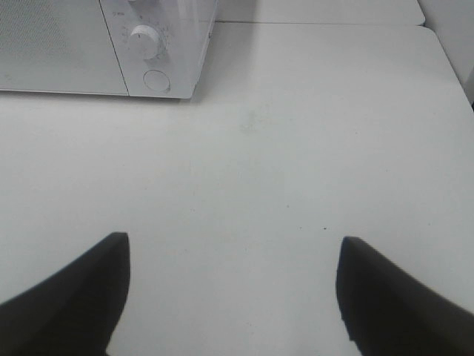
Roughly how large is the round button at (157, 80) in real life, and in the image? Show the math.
Real size: about 3.4 cm
Endpoints: (144, 79), (169, 82)
Apparent size = sqrt((169 - 144)^2 + (82 - 79)^2) = 25 px
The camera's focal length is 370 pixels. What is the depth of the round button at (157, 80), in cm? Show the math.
Depth = focal length * real size / apparent size = 370 * 3.4 / 25 = 50.3 cm
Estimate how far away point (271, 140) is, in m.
0.493
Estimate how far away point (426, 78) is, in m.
0.567
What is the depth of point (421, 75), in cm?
57.2
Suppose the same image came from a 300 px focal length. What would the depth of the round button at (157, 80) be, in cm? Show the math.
Depth = focal length * real size / apparent size = 300 * 3.4 / 25 = 40.8 cm
